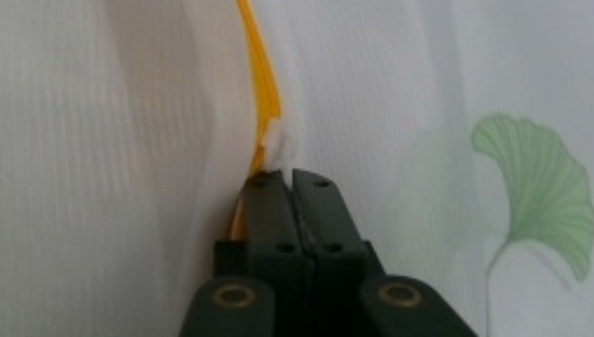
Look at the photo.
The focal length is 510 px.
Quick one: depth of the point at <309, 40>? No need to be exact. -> 13 centimetres.
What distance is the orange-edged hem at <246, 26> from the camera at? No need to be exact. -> 13 centimetres.
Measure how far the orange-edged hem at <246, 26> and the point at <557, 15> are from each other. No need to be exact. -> 10 centimetres.
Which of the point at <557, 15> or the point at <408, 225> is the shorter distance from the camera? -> The point at <408, 225>.
